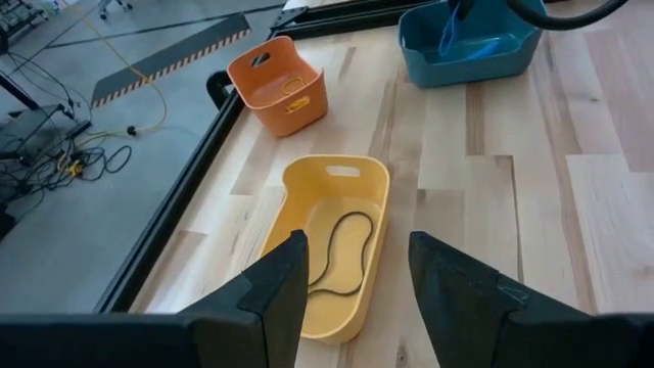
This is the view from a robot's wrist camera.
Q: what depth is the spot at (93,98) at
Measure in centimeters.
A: 280.8 cm
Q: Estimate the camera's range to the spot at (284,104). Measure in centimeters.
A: 38.8 cm
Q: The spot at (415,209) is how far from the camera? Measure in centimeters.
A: 31.4 cm
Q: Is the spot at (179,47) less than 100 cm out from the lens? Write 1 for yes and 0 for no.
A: 0
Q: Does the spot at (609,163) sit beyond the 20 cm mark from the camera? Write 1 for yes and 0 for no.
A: 1
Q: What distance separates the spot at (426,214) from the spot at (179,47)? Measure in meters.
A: 3.283 m
